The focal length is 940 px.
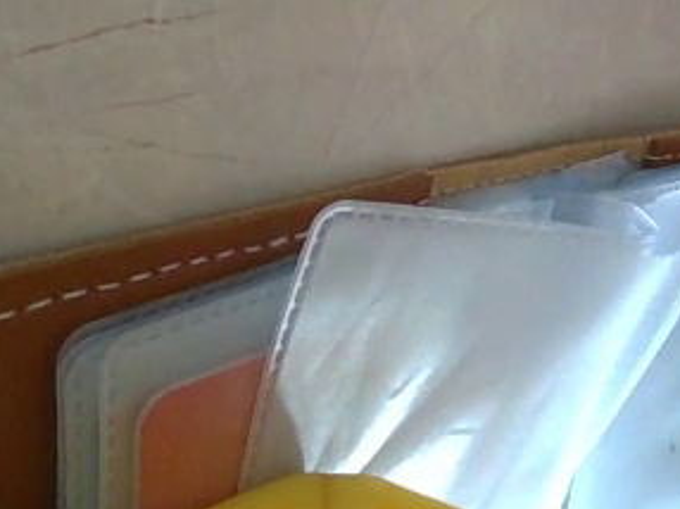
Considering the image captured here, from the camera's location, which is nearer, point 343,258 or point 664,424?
point 343,258

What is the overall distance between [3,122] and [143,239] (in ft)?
0.05

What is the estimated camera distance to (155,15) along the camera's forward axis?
72mm

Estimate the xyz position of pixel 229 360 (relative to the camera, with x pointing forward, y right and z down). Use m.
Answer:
(0.081, -0.009, 0.009)

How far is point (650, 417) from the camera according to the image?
14.2 centimetres

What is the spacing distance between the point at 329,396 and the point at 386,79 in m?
0.03

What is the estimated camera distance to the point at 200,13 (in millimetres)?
75

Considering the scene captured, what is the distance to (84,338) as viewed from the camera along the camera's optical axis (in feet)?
0.24

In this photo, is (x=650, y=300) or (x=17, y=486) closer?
(x=17, y=486)

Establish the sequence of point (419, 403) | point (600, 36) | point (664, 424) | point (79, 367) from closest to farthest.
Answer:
point (79, 367)
point (419, 403)
point (600, 36)
point (664, 424)

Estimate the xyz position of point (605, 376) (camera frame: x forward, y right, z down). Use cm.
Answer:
(11.5, 3.2, 1.5)

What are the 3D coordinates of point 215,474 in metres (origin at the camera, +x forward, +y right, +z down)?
(0.084, -0.011, 0.019)

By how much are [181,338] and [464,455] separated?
4.3 centimetres

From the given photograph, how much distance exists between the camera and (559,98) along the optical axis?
11.8 cm

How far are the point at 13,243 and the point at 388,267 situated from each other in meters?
0.03

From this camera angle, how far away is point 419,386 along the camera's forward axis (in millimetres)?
97

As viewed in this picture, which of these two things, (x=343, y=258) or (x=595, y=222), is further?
(x=595, y=222)

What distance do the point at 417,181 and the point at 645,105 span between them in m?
0.05

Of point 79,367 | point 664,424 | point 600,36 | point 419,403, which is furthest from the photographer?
point 664,424

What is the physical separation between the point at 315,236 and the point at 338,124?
0.051 ft

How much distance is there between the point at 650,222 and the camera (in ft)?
0.38

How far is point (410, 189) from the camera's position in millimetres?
101

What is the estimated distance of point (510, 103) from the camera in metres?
0.11
